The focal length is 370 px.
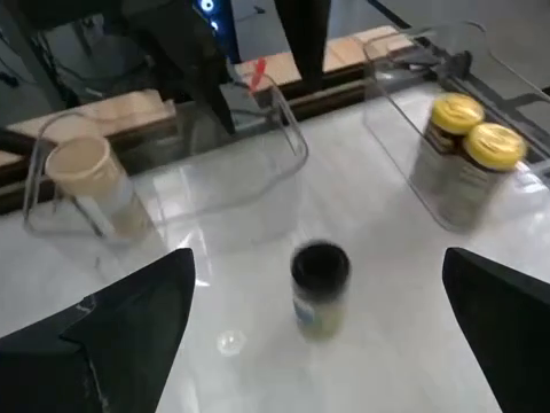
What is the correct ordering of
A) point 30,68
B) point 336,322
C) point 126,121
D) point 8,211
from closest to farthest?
point 336,322, point 8,211, point 126,121, point 30,68

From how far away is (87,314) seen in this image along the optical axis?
6.8cm

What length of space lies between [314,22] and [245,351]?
27.5cm

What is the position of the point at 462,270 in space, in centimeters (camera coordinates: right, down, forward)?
(4.9, 1.7, 9.5)

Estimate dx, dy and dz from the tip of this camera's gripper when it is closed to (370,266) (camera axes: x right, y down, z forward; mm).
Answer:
(85, 44, 275)

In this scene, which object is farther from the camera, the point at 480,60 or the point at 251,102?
the point at 480,60

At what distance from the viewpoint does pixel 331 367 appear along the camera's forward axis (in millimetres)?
325

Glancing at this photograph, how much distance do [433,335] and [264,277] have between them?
17.2 cm

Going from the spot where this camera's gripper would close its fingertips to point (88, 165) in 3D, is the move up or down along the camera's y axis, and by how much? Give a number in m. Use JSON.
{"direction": "up", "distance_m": 0.055}

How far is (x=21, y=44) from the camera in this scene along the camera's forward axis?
131.1 cm

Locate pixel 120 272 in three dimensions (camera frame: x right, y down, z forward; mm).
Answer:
(-163, 70, 403)

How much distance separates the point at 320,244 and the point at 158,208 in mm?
247

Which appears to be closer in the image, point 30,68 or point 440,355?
point 440,355

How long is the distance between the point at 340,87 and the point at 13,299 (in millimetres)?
505

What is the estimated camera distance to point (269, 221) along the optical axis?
1.415 feet

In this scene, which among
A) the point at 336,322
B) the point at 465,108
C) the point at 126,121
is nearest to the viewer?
the point at 336,322

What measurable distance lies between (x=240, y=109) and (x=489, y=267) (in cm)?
45.4

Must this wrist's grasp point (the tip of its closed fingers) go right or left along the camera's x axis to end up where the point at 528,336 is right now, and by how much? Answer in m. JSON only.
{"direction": "right", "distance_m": 0.035}

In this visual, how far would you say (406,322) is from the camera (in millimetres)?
343

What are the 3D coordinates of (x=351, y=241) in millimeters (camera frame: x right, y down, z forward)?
(85, 38, 405)

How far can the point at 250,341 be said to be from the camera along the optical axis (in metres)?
0.346

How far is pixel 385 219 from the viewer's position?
41.9 cm

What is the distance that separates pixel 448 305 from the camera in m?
0.350

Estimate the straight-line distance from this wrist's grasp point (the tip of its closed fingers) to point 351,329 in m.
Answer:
0.261

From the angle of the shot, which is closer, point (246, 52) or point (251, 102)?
point (251, 102)

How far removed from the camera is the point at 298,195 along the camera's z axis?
0.452 meters

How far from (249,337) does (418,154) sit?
267 millimetres
